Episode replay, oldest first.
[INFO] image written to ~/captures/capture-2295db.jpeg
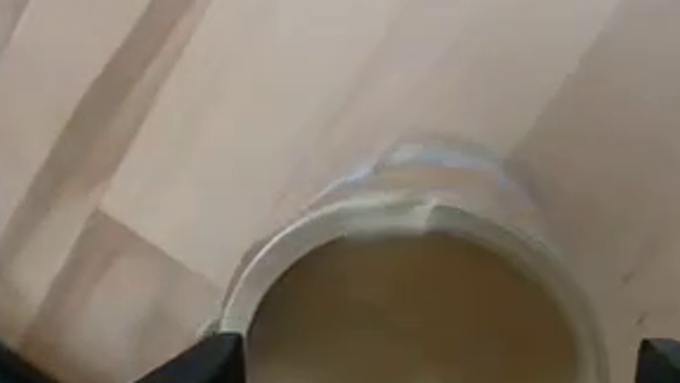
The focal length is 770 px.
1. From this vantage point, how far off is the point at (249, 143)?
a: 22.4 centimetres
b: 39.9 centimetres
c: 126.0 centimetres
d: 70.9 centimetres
a
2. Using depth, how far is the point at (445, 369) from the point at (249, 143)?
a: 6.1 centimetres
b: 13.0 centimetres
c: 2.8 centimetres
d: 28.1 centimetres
b
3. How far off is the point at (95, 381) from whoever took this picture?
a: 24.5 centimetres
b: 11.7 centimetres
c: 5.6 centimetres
a
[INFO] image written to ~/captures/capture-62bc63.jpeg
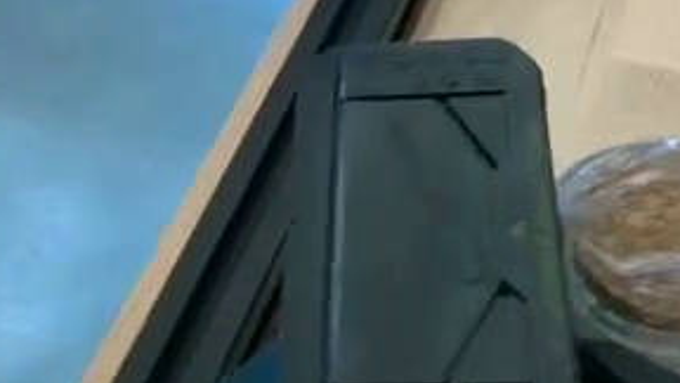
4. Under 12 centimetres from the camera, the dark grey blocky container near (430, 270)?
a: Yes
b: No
a
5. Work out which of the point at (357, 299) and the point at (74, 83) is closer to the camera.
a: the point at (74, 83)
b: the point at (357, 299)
b
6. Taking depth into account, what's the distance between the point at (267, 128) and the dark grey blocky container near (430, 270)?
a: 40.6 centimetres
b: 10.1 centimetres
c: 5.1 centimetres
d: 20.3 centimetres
b
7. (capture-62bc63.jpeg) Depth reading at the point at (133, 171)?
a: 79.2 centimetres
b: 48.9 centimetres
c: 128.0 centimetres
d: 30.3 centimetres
c
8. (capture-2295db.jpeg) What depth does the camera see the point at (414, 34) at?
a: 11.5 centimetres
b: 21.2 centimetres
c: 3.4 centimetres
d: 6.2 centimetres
b
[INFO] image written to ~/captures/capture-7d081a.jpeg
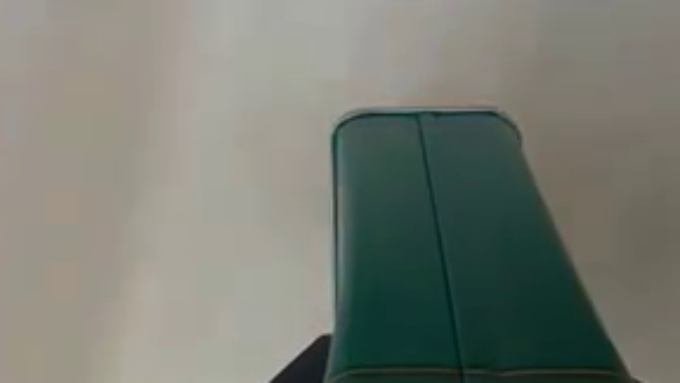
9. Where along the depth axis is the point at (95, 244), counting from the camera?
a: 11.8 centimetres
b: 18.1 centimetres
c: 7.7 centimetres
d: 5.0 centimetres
b
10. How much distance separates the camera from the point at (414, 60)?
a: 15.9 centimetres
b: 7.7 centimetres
a
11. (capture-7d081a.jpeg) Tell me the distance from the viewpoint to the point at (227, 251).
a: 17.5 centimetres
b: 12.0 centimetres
a
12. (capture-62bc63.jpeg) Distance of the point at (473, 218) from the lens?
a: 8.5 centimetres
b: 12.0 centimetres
a
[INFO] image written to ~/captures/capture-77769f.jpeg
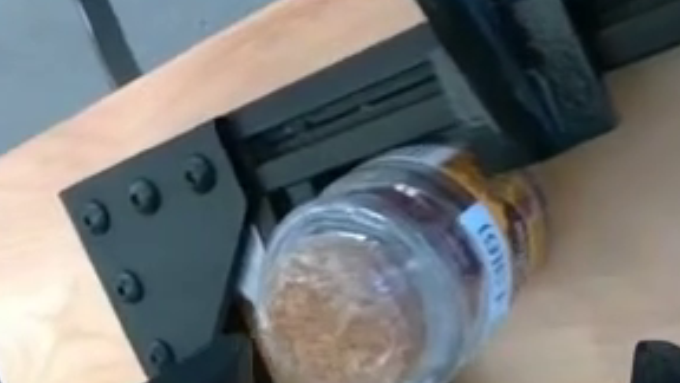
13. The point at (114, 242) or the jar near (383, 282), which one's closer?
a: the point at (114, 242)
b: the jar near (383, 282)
b
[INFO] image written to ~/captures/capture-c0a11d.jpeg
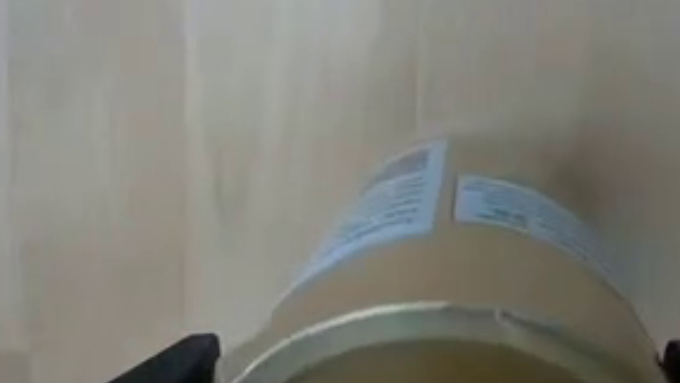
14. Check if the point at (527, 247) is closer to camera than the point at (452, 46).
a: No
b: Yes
b
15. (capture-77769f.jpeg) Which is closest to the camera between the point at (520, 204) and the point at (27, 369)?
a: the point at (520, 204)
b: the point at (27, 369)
a
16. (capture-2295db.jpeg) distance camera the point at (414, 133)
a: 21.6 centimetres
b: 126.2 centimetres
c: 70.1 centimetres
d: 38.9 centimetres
a
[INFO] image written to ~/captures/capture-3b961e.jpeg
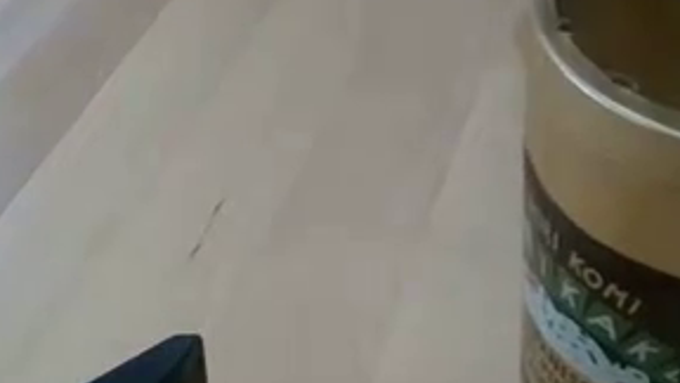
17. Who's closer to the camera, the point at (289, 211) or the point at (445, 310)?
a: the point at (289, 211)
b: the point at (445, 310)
b
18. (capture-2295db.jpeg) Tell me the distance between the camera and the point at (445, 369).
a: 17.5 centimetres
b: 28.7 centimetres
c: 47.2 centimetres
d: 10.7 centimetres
d
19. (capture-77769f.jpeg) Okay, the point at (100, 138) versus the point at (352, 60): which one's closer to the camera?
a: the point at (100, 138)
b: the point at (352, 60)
b
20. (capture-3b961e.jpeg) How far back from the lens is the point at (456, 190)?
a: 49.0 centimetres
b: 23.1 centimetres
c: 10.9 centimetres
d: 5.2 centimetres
b
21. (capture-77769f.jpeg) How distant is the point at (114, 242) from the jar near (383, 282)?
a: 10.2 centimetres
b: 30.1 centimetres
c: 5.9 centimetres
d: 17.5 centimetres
a
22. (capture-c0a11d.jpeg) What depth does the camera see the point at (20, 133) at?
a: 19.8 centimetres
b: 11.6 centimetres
a
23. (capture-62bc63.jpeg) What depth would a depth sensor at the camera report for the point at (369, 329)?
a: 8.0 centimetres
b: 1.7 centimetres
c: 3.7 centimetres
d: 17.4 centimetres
a
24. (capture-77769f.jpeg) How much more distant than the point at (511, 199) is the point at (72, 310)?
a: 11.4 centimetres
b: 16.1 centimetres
a
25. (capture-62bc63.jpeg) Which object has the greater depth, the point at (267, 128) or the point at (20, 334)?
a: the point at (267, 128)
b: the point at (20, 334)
b
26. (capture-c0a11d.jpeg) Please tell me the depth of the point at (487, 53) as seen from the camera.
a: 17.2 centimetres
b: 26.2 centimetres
a
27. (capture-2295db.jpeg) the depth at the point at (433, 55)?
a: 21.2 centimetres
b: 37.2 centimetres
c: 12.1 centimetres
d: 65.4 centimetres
a
